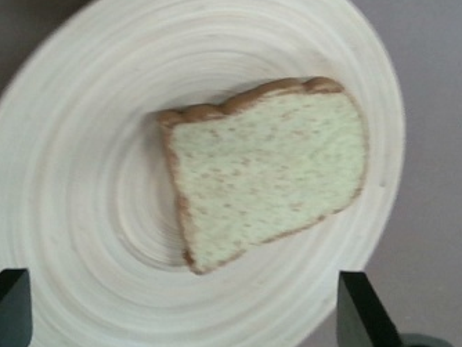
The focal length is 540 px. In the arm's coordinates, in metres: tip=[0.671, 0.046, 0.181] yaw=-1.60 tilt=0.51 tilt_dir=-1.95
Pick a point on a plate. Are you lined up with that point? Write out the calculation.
Plate: at (90, 177)
Where the gripper would land: (64, 146)
Gap right in the image ≈ 0.016 m
Gap up in the image ≈ -0.026 m
Image right, in the arm's axes = (cos(yaw), sin(yaw)) = (cos(-1.60), sin(-1.60)) = (-0.029, -1.000)
Image up, in the arm's axes = (-sin(yaw), cos(yaw)) = (1.000, -0.029)
Move = gap right × image right + gap up × image up = 0.016 × (-0.029, -1.000) + (-0.026) × (1.000, -0.029) = (-0.026, -0.015) m
Goal = tip + move = (0.671, 0.046) + (-0.026, -0.015) = (0.645, 0.031) m
Distance to move = √((-0.026)² + (-0.015)²) = 0.030 m
Lined up (within 0.02 m)? 0.030 ≥ 0.02, so no
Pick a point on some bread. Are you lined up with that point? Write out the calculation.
Bread: at (269, 173)
Where the gripper would land: (64, 146)
Gap right in the image ≈ 0.132 m
Gap up in the image ≈ -0.040 m
Image right, in the arm's axes = (cos(yaw), sin(yaw)) = (cos(-1.60), sin(-1.60)) = (-0.029, -1.000)
Image up, in the arm's axes = (-sin(yaw), cos(yaw)) = (1.000, -0.029)
Move = gap right × image right + gap up × image up = 0.132 × (-0.029, -1.000) + (-0.040) × (1.000, -0.029) = (-0.044, -0.131) m
Goal = tip + move = (0.671, 0.046) + (-0.044, -0.131) = (0.627, -0.085) m
Distance to move = √((-0.044)² + (-0.131)²) = 0.138 m
Lined up (within 0.02 m)? 0.138 ≥ 0.02, so no
